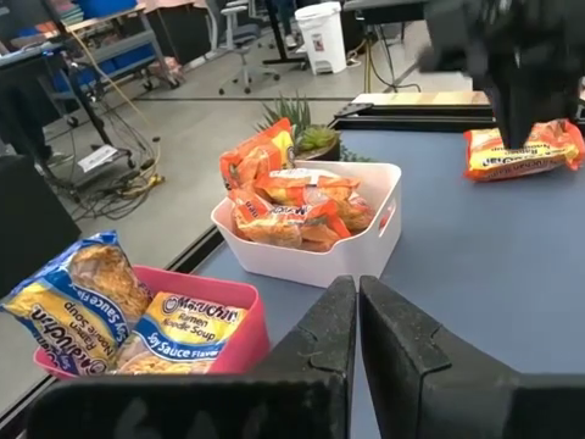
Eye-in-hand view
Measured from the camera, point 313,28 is 3706 mm away.
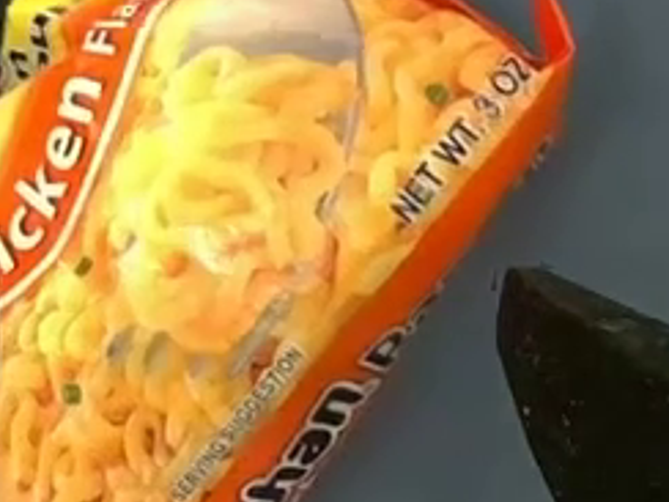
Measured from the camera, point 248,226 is 117 mm away.
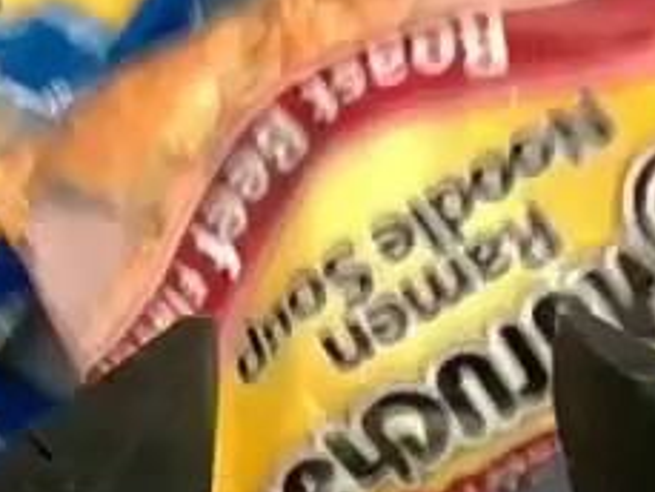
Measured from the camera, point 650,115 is 140 mm away.
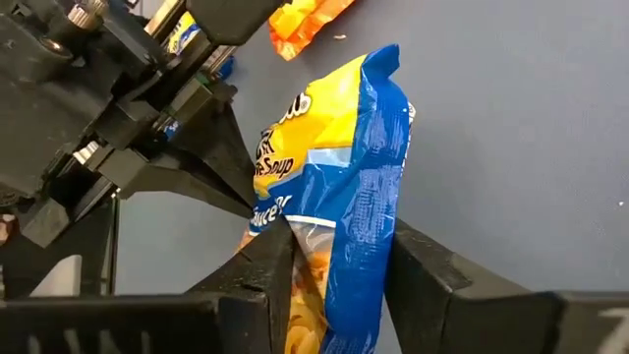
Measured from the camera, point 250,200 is 178 mm away.
